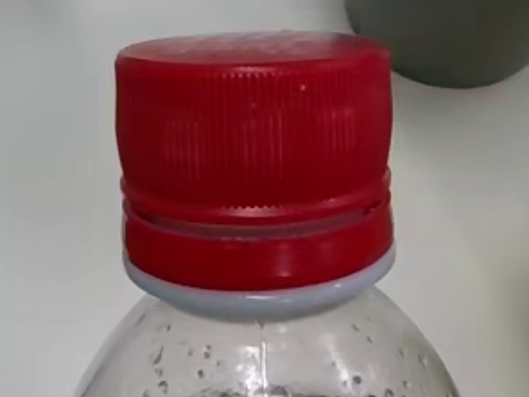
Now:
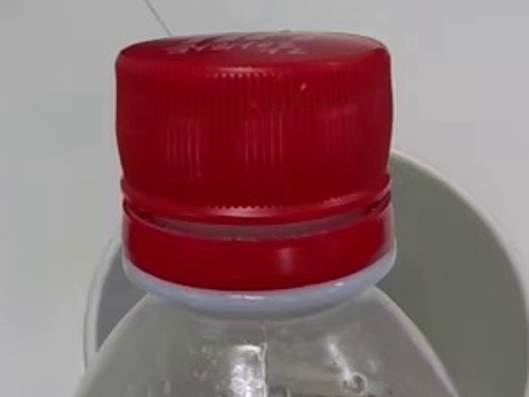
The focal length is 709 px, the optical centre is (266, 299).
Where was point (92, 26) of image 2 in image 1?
out of view
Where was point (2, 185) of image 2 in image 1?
out of view
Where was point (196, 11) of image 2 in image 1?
out of view
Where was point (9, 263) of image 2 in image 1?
out of view
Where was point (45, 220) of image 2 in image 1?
out of view
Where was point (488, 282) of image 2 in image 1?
out of view
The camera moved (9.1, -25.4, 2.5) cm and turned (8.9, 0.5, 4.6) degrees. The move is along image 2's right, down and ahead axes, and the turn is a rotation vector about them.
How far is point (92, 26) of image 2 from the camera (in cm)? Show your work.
Match in image 1: out of view, so can't triangulate
Depth ≈ 70.5 cm
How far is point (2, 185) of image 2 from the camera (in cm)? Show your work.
Match in image 1: out of view, so can't triangulate
Depth ≈ 62.4 cm
